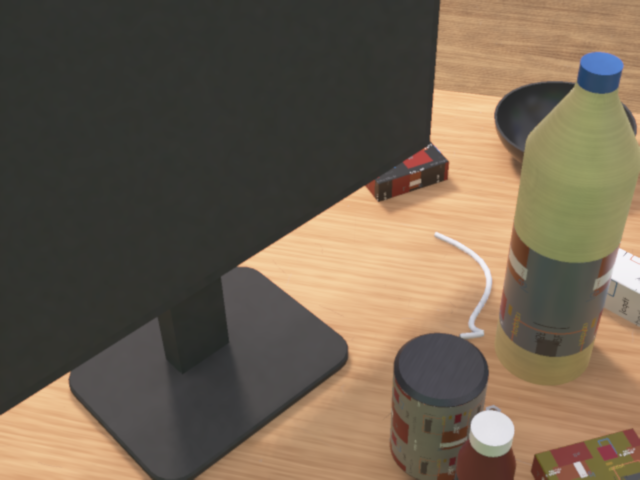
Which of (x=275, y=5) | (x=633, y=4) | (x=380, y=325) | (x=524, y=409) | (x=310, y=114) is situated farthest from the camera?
(x=633, y=4)

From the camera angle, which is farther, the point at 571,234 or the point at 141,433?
the point at 141,433

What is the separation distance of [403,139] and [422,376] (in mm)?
266

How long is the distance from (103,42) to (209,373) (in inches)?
14.14

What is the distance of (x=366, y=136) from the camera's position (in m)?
0.87

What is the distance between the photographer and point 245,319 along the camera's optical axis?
0.92 meters

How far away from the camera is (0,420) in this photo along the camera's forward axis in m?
0.85

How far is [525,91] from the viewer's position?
1132mm

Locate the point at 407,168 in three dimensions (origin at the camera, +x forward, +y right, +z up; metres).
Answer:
(1.053, 0.096, 0.078)

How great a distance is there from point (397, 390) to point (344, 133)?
0.23m

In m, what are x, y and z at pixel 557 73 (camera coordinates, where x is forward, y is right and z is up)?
(2.422, 0.599, 0.420)

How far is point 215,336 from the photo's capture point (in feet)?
2.88

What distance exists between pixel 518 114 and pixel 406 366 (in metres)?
0.49

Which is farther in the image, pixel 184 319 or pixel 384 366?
pixel 384 366

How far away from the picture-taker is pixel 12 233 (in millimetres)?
639

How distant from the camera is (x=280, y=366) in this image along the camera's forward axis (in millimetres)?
875

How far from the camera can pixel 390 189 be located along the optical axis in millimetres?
1049
